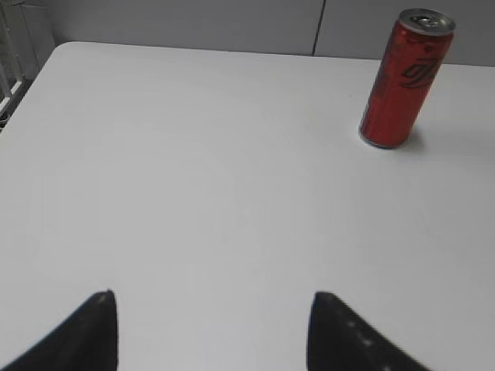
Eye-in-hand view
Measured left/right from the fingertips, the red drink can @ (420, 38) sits 20.1 centimeters right.
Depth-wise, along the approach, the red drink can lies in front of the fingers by 36.1 centimeters.
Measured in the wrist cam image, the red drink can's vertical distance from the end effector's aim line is 7.1 centimeters up.
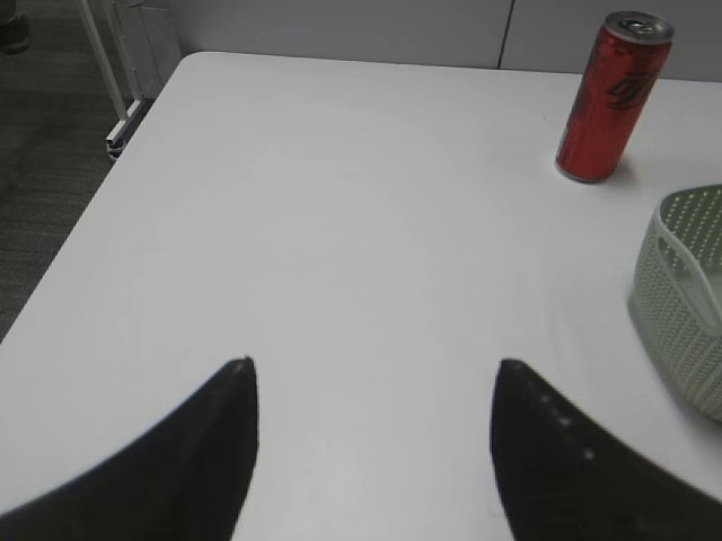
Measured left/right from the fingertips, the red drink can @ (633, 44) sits 20.3 centimeters right.
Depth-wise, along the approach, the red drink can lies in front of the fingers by 35.9 centimeters.
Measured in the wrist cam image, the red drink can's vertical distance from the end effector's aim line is 7.4 centimeters up.
